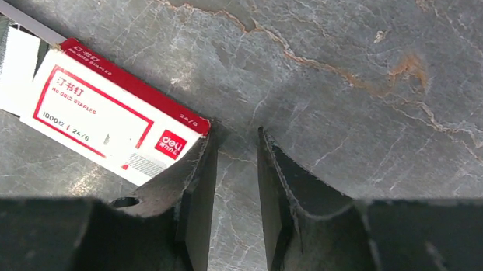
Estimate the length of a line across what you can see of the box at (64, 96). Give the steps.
Real size ≈ 3.8 cm
Edges: (44, 133), (90, 50)
Size in pixels = sqrt((90 - 44)^2 + (133 - 50)^2) = 95 px
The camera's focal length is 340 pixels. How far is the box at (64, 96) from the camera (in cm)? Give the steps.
Distance from the camera = focal length * real size / size in pixels = 340 * 3.8 / 95 = 13.6 cm
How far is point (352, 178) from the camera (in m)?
0.159
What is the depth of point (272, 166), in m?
0.099
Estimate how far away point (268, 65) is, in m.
0.141
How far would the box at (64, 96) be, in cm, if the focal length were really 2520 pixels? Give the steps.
Distance from the camera = focal length * real size / size in pixels = 2520 * 3.8 / 95 = 100.8 cm
